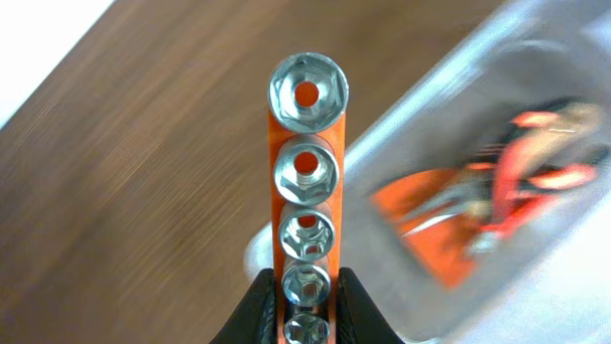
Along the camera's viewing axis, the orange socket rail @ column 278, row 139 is 7.6 cm out.
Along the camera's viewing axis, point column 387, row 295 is 28.9 cm out.
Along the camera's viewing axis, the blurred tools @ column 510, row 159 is 26.3 cm out.
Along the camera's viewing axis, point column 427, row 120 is 29.2 cm out.
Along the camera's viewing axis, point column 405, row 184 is 29.2 cm out.
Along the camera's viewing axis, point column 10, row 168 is 35.1 cm out.
